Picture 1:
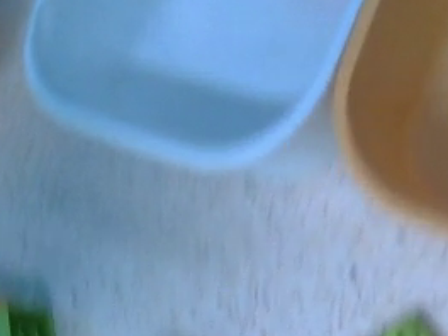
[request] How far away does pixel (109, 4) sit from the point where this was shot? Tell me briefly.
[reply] The camera is 0.360 m from pixel (109, 4).
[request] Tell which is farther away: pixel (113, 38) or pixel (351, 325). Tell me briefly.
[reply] Pixel (113, 38) is the more distant one.
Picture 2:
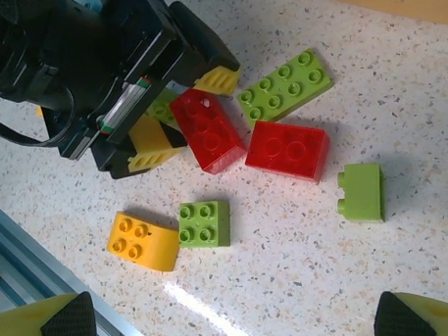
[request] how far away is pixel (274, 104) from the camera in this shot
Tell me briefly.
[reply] I'd estimate 0.271 m.
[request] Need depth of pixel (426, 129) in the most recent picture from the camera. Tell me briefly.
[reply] It's 0.233 m away.
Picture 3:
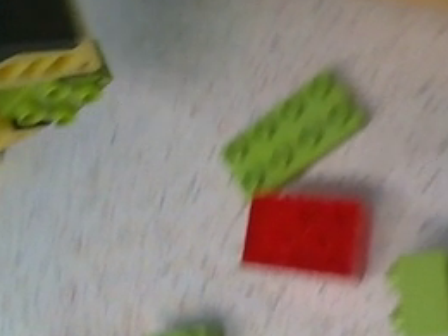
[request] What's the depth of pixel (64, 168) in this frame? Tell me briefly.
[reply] The depth is 0.367 m.
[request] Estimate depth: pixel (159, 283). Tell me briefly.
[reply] That's 0.325 m.
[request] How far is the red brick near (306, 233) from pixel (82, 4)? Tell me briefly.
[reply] About 0.199 m apart.
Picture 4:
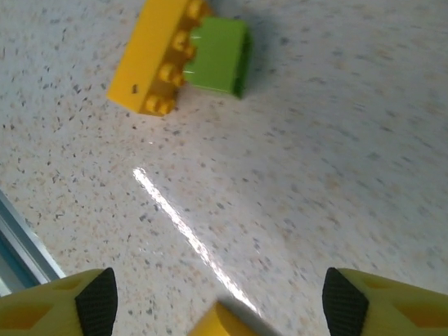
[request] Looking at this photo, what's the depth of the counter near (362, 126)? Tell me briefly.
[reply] About 0.159 m.
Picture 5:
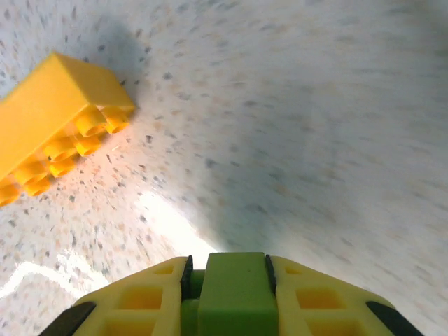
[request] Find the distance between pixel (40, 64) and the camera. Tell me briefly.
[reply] Pixel (40, 64) sits about 0.083 m away.
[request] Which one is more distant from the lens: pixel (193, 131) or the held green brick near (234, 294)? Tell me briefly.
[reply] Pixel (193, 131) is the more distant one.
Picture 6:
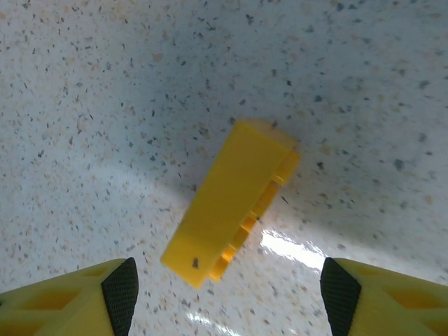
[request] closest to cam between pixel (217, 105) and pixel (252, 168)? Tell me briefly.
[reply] Pretty sure it's pixel (252, 168).
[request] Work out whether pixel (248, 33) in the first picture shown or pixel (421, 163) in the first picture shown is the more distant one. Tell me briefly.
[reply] Pixel (248, 33) in the first picture shown, it's more distant.
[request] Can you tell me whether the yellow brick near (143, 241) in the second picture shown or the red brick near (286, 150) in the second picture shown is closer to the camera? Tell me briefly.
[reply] I'd say the red brick.
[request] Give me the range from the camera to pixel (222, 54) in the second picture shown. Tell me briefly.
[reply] 0.217 m or so.
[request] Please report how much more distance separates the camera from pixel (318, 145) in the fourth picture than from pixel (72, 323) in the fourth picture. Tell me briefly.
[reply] 0.098 m, approximately.
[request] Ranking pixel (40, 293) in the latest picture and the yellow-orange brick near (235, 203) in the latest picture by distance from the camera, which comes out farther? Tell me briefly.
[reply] Farther: the yellow-orange brick near (235, 203) in the latest picture
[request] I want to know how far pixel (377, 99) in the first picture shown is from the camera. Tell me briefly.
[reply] Somewhere near 0.260 m.
